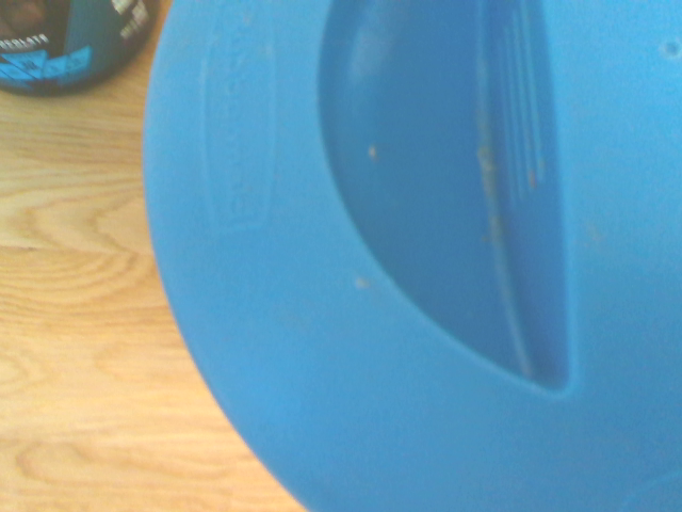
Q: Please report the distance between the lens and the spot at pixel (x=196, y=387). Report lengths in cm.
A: 31.7 centimeters
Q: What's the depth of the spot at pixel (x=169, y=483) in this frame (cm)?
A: 30.0 centimeters
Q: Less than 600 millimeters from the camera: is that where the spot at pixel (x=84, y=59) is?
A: Yep
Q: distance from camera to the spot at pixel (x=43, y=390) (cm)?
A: 31.5 centimeters
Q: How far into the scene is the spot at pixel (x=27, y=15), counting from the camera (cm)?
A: 31.7 centimeters
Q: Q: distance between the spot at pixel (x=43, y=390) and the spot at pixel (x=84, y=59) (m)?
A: 0.174 meters
